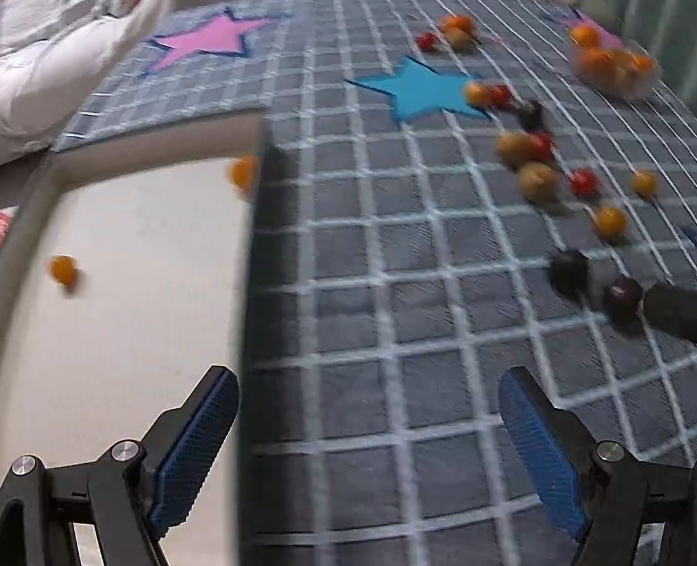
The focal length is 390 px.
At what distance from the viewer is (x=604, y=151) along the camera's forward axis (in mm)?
270

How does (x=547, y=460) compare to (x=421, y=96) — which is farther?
(x=421, y=96)

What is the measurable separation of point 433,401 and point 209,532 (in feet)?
0.40

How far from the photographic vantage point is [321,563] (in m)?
0.14

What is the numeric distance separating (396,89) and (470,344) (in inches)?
9.72

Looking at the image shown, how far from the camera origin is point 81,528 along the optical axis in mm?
136

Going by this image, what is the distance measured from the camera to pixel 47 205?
0.25m

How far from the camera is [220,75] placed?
363 mm

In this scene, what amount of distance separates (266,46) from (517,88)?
289mm

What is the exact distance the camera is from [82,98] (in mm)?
897

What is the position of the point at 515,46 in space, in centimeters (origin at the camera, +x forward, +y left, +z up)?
(38.4, -20.2, 28.8)

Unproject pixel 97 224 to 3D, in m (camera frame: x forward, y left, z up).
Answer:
(0.247, 0.188, 0.041)

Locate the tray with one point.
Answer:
(263, 188)

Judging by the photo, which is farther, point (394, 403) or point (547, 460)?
point (394, 403)

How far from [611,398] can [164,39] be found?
65.6 centimetres

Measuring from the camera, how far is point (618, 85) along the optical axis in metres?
0.31

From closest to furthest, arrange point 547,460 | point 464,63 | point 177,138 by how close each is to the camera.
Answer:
point 547,460, point 177,138, point 464,63

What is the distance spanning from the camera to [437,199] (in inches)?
9.60
